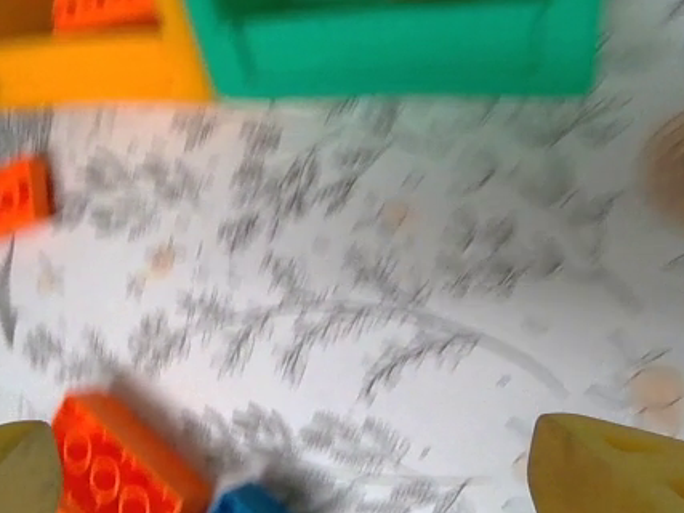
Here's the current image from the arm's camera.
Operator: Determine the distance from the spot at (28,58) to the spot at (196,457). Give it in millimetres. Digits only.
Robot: 167
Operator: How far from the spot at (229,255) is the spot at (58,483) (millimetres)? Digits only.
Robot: 151
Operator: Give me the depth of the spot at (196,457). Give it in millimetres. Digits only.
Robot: 235
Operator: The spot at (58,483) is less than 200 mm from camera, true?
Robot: yes
